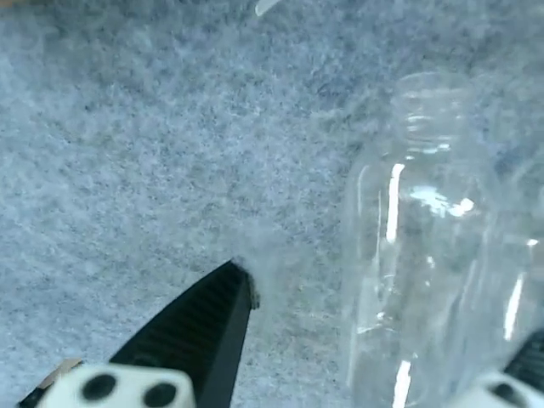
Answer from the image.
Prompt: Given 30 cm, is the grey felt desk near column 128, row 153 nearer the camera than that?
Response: Yes.

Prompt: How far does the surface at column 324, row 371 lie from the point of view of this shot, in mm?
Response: ~189 mm.

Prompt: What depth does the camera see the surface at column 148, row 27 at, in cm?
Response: ~11.3 cm.

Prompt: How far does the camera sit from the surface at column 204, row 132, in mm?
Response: ~129 mm.

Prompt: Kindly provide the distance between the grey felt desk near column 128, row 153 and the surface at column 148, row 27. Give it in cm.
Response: ~4.4 cm.

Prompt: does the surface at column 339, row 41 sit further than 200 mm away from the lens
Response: No.

